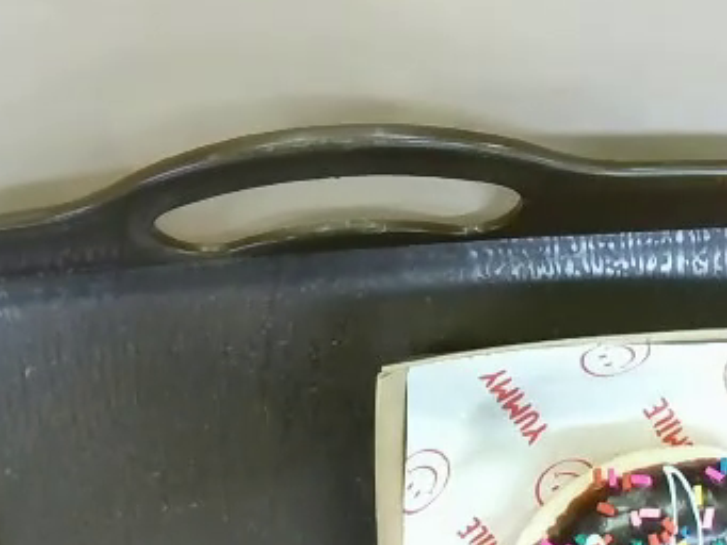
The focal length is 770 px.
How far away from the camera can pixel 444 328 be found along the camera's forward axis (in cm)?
19.5

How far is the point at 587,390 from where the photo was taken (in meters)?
0.189

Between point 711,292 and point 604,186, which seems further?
point 711,292

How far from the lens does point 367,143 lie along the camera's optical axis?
5.89 inches

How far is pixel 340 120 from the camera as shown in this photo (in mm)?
186

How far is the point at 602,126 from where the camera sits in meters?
0.185

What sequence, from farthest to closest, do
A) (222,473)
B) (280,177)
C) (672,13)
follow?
(222,473)
(672,13)
(280,177)

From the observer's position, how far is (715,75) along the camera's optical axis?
181mm

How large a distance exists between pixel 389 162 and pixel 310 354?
0.211 ft

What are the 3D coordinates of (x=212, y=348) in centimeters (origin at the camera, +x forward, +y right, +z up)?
(19.8, -4.0, -1.9)

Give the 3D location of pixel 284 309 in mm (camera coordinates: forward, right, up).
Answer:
(195, -20, -9)

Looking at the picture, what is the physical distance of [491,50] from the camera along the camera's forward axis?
18.2 centimetres

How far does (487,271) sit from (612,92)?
0.182 ft

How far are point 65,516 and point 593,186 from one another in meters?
0.173

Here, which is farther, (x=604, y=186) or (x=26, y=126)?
(x=26, y=126)

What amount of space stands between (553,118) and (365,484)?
0.358 ft

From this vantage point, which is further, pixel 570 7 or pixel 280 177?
pixel 570 7

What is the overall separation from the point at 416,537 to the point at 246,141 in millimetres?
109

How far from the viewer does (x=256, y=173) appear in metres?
0.156

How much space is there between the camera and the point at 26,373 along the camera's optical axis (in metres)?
0.201

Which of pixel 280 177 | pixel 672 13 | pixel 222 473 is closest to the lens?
pixel 280 177

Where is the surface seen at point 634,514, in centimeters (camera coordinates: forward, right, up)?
(16.7, 6.3, -5.7)

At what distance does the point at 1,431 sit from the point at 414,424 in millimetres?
121
